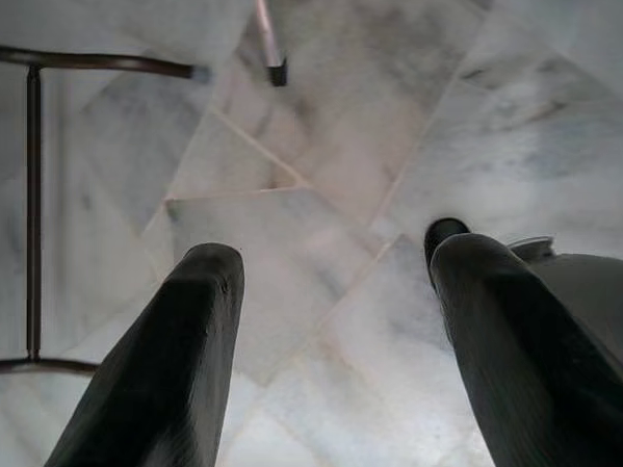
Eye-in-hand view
am i right that point x=299, y=239 is further from camera than point x=85, y=409
(Y/N)
Y
I'd like the distance from the camera to point x=247, y=48. Give it in inches.
24.9 in
Report the depth value at point x=230, y=14. Give it in inches.
24.9 in
Estimate the true distance between point x=299, y=239 and point x=230, y=14. Give it in inches.
14.1 in
Estimate how far point x=85, y=409 lies from point x=456, y=216 in the physical scene. Give it in inches.
23.0 in
What is the depth value of point x=369, y=30, in inches?
23.6 in
